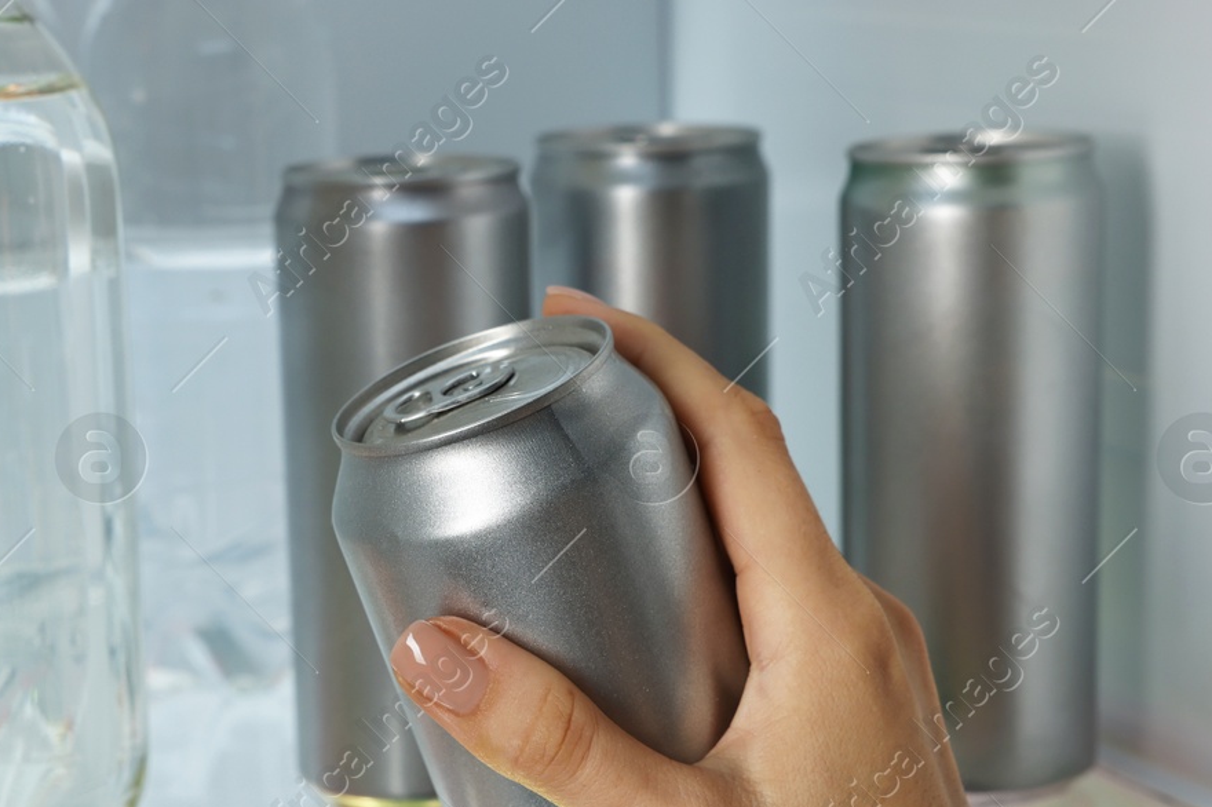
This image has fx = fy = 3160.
In real life, the can lid at (473, 384) is about five centimetres long.
Measured point to point, the silver aluminum can at (563, 583) and the can lid at (473, 384) are five centimetres apart.
